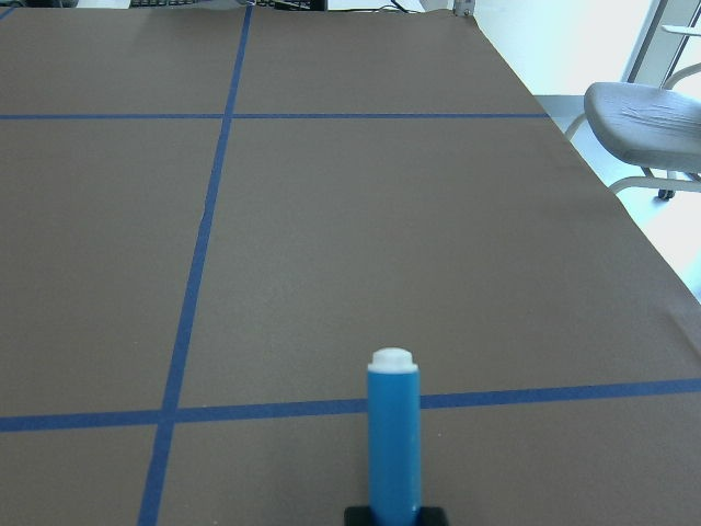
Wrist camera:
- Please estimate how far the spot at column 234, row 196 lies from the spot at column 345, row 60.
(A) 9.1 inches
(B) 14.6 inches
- B
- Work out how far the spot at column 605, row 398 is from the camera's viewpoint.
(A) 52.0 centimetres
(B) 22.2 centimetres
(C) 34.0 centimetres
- C
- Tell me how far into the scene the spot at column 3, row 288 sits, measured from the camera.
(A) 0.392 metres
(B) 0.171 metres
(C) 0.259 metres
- A
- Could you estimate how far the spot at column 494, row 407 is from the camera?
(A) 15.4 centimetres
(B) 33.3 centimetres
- B
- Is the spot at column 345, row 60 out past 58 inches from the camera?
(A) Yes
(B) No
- B
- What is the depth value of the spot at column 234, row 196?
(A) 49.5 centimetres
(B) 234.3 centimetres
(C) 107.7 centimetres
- A
